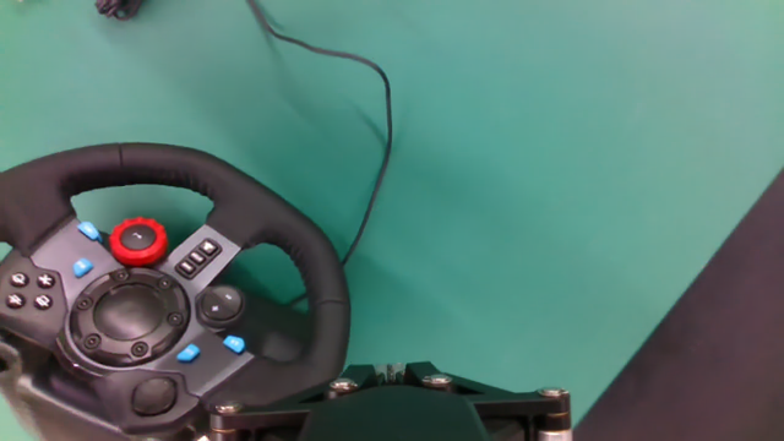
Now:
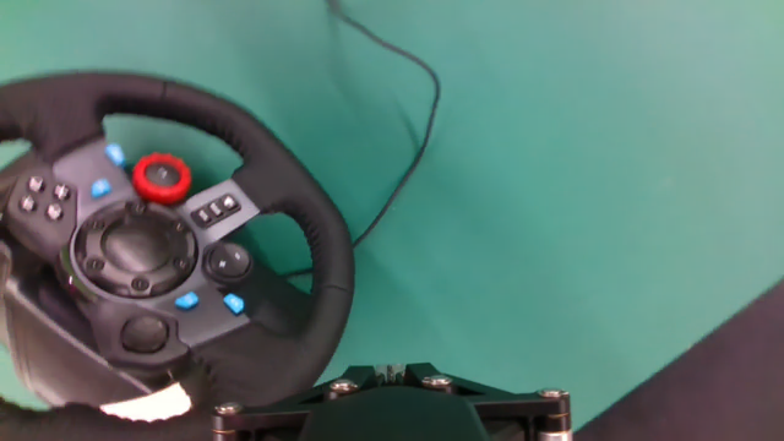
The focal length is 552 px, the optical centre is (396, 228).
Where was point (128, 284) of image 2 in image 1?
[127, 352]
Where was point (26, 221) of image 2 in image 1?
[18, 317]
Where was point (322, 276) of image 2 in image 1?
[315, 294]
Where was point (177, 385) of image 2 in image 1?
[203, 437]
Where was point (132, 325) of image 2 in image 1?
[140, 390]
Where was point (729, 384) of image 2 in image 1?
[755, 294]
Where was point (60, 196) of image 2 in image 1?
[45, 285]
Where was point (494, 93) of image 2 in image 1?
[444, 71]
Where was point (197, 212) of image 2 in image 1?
[180, 264]
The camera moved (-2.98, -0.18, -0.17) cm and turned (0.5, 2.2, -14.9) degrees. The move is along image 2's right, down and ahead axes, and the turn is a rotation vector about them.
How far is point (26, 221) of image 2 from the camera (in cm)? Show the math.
In image 1: (18, 317)
Lens distortion: small
Corrected for the turn = (18, 317) rotated by (-0.5, -2.2, 14.9) degrees = (-25, 219)
Disparity in x = -25 − 26 = -51 px
Pixels from centre = -25 − 396 = -421 px
Depth = (focal length × move right − pixels from centre × move ahead) ÷ disparity = (552 × (-2.98) − (-421) × (-0.17)) ÷ (-51) = (-1644.96 − 71.57) ÷ (-51) = -1716.53 ÷ (-51) = 33.7 cm
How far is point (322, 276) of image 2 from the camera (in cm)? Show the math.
In image 1: (315, 294)
Lens distortion: small
Corrected for the turn = (315, 294) rotated by (-0.5, -2.2, 14.9) degrees = (278, 273)
Disparity in x = 278 − 322 = -44 px
Pixels from centre = 278 − 396 = -118 px
Depth = (focal length × move right − pixels from centre × move ahead) ÷ disparity = (552 × (-2.98) − (-118) × (-0.17)) ÷ (-44) = (-1644.96 − 20.06) ÷ (-44) = -1665.02 ÷ (-44) = 37.8 cm
